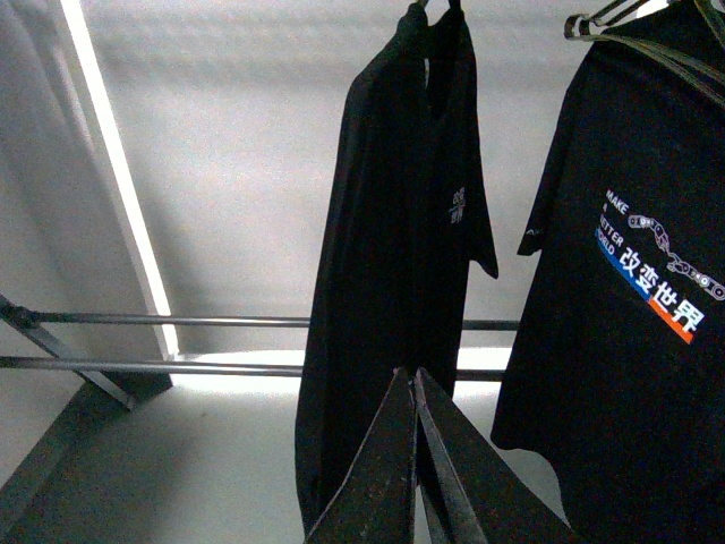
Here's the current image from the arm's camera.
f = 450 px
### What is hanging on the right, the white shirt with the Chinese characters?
That shirt is black, not white.

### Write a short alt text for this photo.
Dark clothes hanging near metal rails

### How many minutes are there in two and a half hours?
There are 150 minutes in two and a half hours.

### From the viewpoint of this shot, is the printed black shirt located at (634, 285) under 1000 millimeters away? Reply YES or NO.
YES

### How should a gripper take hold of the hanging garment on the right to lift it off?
Grip its hanger near the top and lift gently so the fabric doesn't snag or slip off.

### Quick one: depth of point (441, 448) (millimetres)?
74 millimeters

